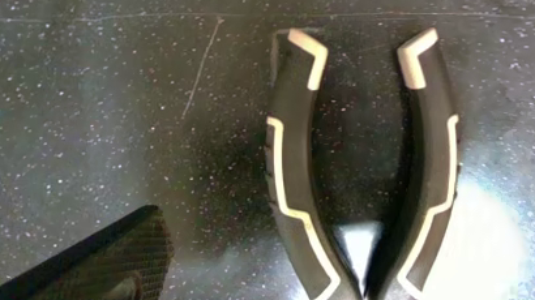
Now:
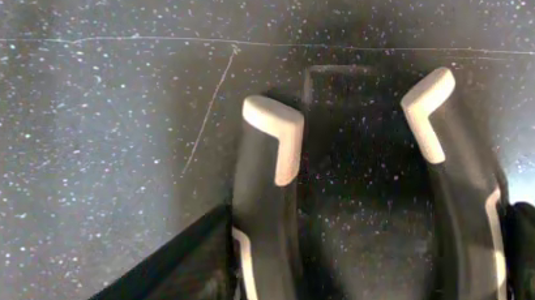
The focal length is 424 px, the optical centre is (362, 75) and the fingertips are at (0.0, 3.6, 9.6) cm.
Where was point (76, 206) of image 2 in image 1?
[101, 145]
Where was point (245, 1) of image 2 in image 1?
out of view
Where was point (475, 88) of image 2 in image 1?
[397, 40]
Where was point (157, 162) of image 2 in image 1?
[163, 108]
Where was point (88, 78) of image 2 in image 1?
[107, 47]
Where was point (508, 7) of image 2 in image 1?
out of view
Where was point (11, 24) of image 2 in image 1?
[46, 8]
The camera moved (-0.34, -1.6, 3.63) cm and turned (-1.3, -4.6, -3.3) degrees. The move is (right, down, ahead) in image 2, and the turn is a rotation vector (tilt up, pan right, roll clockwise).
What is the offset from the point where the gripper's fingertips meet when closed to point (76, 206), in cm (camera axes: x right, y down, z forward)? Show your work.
Match in image 1: (101, 145)
Lens distortion: small
Without the rotation = (101, 145) rotated by (1.3, 4.6, 3.3) degrees = (143, 119)
Disparity in y = 119 - 206 = -87 px
Pixels from centre = 119 - 75 = 44 px
Depth = (focal length × move down - pixels from centre × move ahead) / disparity = (424 × (-1.6) - 44 × 3.63) / (-87) = (-678.4 - 159.72) / (-87) = -838.12 / (-87) = 9.6 cm
Right of the camera = (x - centre x) × depth / focal length = (76 - 362) × 9.6 / 424 = -6.5 cm
Down from the camera = (y - centre y) × depth / focal length = (206 - 75) × 9.6 / 424 = 3.0 cm
From the fingertips = (right, down, depth) - fingertips = (-6.5, 3.0, 9.6) - (0.0, 3.6, 9.6) = (-6.5, -0.6, 0.0) cm
If I closed now, would that point be between the fingertips? no
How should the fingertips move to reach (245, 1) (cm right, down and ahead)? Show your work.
Match in image 1: out of view, so can't triangulate
Estimated depth ≈ 9.4 cm
Right of the camera = (x - centre x) × depth / focal length = (245 - 362) × 9.4 / 424 = -2.6 cm
Down from the camera = (y - centre y) × depth / focal length = (1 - 75) × 9.4 / 424 = -1.6 cm
From the fingertips = (right, down, depth) - fingertips = (-2.6, -1.6, 9.4) - (0.0, 3.6, 9.6) = (-2.6, -5.2, -0.2) cm
If I closed now, would that point be between the fingertips? no
